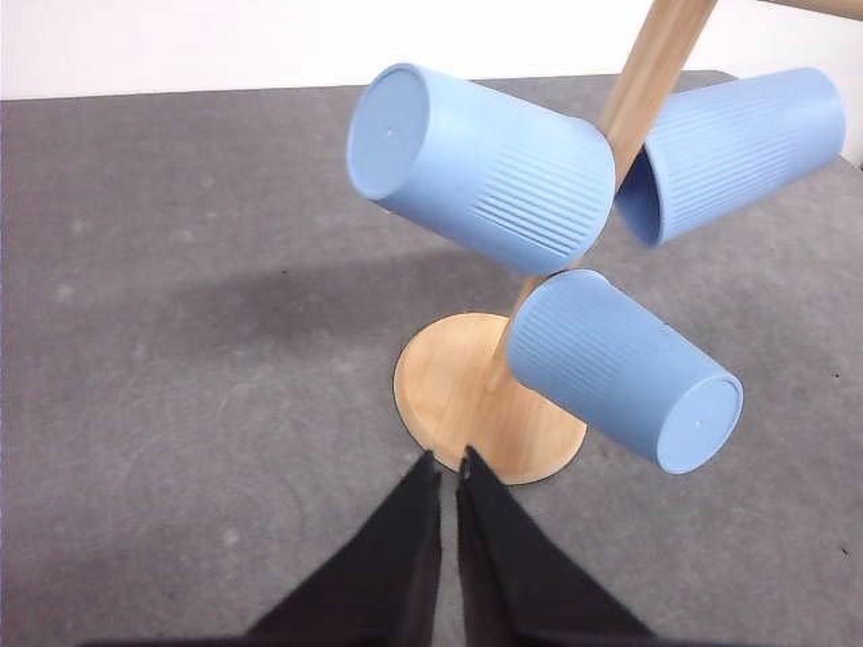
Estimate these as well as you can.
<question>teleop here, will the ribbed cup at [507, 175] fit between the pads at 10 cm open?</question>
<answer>Yes</answer>
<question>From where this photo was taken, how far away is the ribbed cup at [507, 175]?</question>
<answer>The depth is 26.1 cm.</answer>
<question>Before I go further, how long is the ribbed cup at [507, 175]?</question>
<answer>My estimate is 12.7 cm.</answer>
